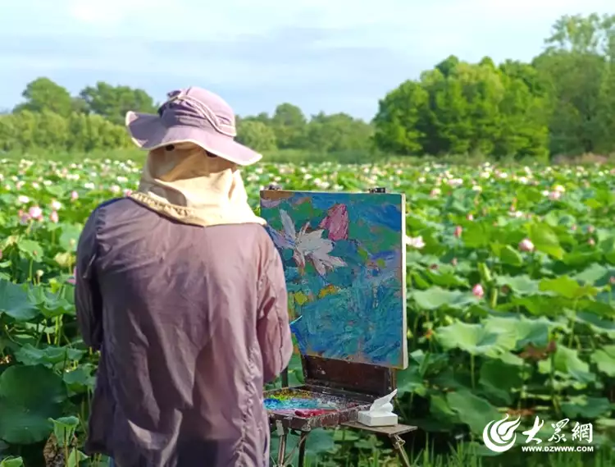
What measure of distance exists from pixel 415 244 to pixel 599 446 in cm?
201

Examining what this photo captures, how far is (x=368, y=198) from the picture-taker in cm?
241

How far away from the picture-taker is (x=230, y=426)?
184cm

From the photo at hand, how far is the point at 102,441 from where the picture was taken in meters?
1.88

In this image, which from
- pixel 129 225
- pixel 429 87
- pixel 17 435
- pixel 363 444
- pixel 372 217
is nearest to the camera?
pixel 129 225

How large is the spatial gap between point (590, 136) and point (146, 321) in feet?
144

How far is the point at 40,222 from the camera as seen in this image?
6.59 meters

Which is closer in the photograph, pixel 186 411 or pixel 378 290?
pixel 186 411

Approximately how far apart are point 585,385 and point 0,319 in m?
2.82

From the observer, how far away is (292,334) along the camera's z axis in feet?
8.90

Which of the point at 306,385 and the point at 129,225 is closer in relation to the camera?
the point at 129,225

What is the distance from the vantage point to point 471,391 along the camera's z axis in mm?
4207

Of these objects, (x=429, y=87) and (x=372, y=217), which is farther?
(x=429, y=87)

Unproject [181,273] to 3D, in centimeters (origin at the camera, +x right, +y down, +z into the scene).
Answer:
(-24, 8, 173)

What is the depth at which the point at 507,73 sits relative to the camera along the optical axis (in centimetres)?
5906

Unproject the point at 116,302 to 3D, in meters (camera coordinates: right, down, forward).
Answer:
(-0.38, 0.14, 1.76)

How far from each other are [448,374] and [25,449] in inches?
77.4

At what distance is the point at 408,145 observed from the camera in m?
45.8

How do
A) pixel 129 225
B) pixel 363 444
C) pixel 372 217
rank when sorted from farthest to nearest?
1. pixel 363 444
2. pixel 372 217
3. pixel 129 225

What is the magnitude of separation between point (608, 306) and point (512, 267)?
136cm

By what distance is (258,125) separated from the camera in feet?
212

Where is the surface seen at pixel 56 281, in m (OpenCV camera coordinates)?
(-1.31, 0.25, 4.66)

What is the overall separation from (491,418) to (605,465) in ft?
1.81
